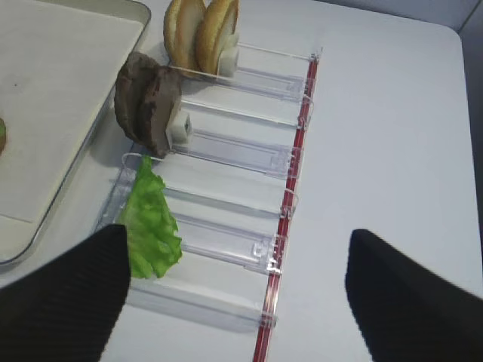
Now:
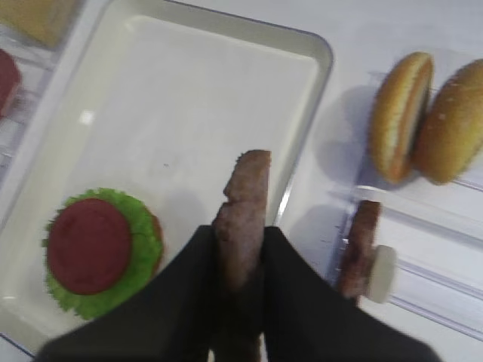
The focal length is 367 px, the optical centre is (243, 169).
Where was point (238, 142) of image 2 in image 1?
[80, 69]
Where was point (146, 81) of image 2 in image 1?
[3, 32]
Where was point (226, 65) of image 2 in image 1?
[73, 23]
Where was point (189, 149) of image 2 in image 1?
[37, 74]
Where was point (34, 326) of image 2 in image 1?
out of view
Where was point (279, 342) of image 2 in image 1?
on the gripper
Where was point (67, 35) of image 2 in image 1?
out of view
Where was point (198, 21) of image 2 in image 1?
out of view
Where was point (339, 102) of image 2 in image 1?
[157, 46]
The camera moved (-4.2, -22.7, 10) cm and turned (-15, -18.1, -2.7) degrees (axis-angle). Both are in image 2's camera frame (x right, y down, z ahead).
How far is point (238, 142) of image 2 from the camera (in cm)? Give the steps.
Match in image 1: (80, 69)
Lens distortion: small
With the camera's turn undone = (80, 69) rotated by (15, 18.1, 2.7) degrees = (203, -37)
Disparity in y = -37 - 142 = -179 px
Pixels from centre = -37 - 169 = -206 px
Depth = (focal length * move down - pixels from centre * move ahead) / disparity = (367 * (-22.7) - (-206) * 10) / (-179) = (-8330.9 - (-2060)) / (-179) = -6270.9 / (-179) = 35.0 cm
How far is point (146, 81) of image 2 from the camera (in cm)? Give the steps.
Match in image 1: (3, 32)
Lens distortion: small
With the camera's turn undone = (3, 32) rotated by (15, 18.1, 2.7) degrees = (132, -71)
Disparity in y = -71 - 81 = -152 px
Pixels from centre = -71 - 169 = -240 px
Depth = (focal length * move down - pixels from centre * move ahead) / disparity = (367 * (-22.7) - (-240) * 10) / (-152) = (-8330.9 - (-2400)) / (-152) = -5930.9 / (-152) = 39.0 cm
